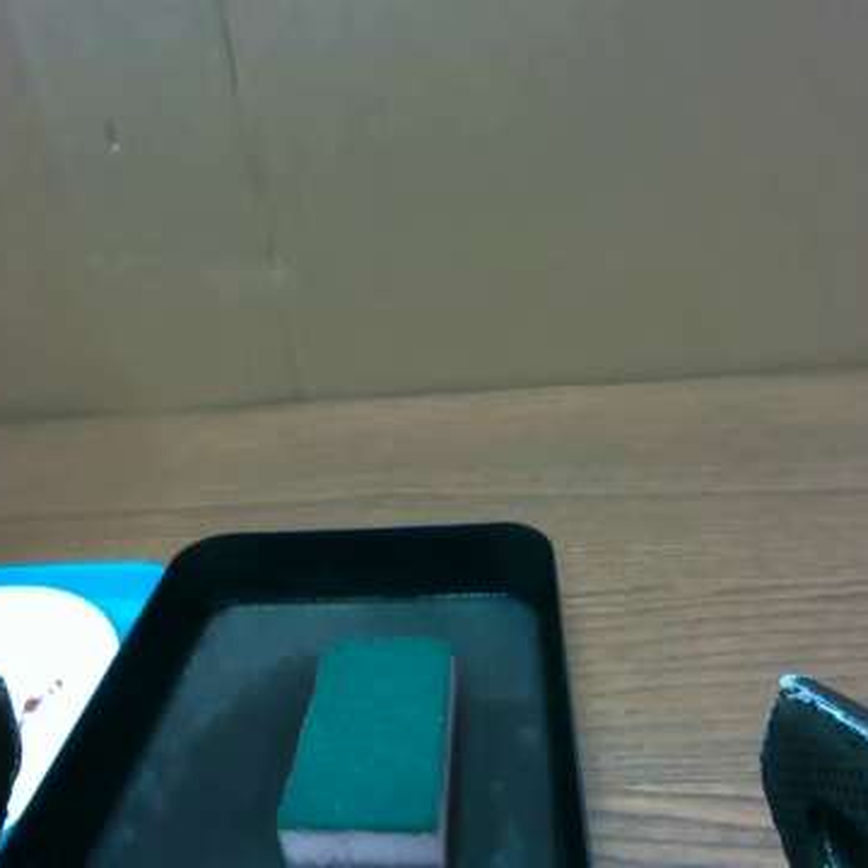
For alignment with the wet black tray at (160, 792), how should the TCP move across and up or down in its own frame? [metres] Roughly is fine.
left: 0.09 metres / down: 0.19 metres

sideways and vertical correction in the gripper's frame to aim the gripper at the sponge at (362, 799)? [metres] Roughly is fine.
left: 0.01 metres / down: 0.15 metres

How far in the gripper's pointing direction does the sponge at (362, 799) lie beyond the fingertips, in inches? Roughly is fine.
~5 inches

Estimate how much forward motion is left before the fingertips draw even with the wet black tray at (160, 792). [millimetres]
~152 millimetres

